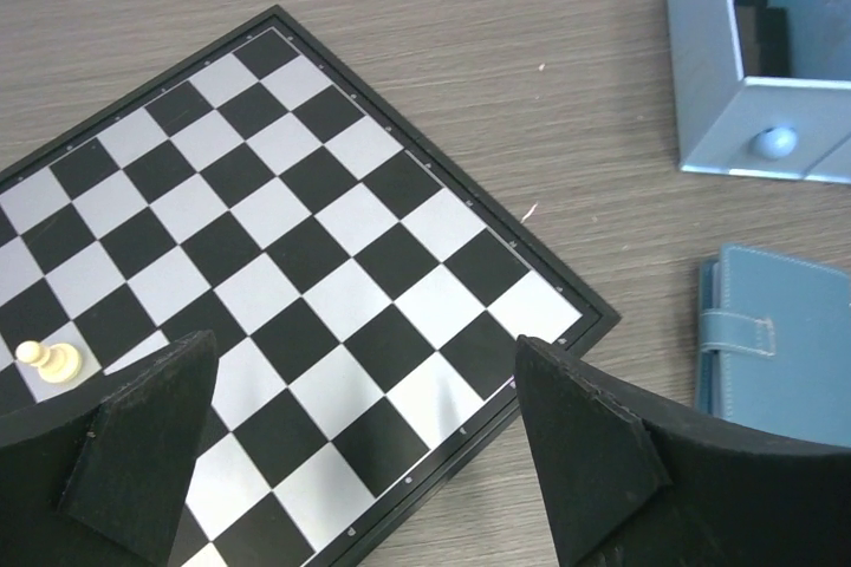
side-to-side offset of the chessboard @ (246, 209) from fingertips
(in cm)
7.2 cm left
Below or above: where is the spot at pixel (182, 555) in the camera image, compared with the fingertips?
below
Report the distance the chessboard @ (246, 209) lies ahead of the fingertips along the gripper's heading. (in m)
approx. 0.147 m
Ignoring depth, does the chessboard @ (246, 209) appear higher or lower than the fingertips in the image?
higher
